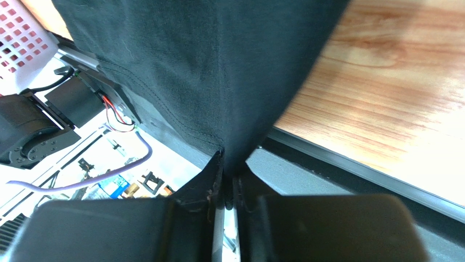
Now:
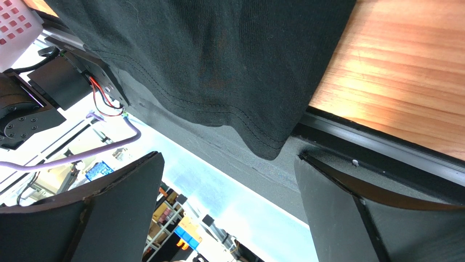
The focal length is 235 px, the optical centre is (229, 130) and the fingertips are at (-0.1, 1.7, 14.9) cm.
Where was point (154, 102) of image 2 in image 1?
[166, 123]
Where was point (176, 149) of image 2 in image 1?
[187, 165]
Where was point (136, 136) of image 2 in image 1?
[148, 155]
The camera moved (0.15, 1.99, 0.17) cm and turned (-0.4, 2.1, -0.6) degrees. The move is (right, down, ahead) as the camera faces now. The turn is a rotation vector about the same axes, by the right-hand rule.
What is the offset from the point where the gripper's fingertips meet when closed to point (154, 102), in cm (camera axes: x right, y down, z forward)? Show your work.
Same point in image 1: (166, 123)
Lens distortion: small
Without the rotation = (166, 123) rotated by (0.4, -2.1, 0.6) degrees = (157, 121)
Parallax in y = 121 - 102 = 19 px
Pixels from centre = 121 - 130 = -9 px
Depth = (focal length * move down - pixels from centre * move ahead) / parallax = (235 * 1.99 - (-9) * 0.17) / 19 = (467.65 - (-1.53)) / 19 = 469.18 / 19 = 24.7 cm
Right of the camera = (x - centre x) * depth / focal length = (154 - 229) * 24.7 / 235 = -7.9 cm
Down from the camera = (y - centre y) * depth / focal length = (102 - 130) * 24.7 / 235 = -2.9 cm
Offset = (right, down, depth) - fingertips = (-7.9, -2.9, 24.7) - (-0.1, 1.7, 14.9) = (-7.8, -4.6, 9.8) cm
Between the fingers? no
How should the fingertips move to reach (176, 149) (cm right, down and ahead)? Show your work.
Same point in image 1: (187, 165)
Lens distortion: small
Without the rotation = (187, 165) rotated by (0.4, -2.1, 0.6) degrees = (178, 163)
Parallax in y = 163 - 149 = 14 px
Pixels from centre = 163 - 130 = 33 px
Depth = (focal length * move down - pixels from centre * move ahead) / parallax = (235 * 1.99 - 33 * 0.17) / 14 = (467.65 - 5.61) / 14 = 462.04 / 14 = 33.0 cm
Right of the camera = (x - centre x) * depth / focal length = (176 - 229) * 33.0 / 235 = -7.4 cm
Down from the camera = (y - centre y) * depth / focal length = (149 - 130) * 33.0 / 235 = 2.7 cm
Offset = (right, down, depth) - fingertips = (-7.4, 2.7, 33.0) - (-0.1, 1.7, 14.9) = (-7.3, 1.0, 18.1) cm
Between the fingers? no
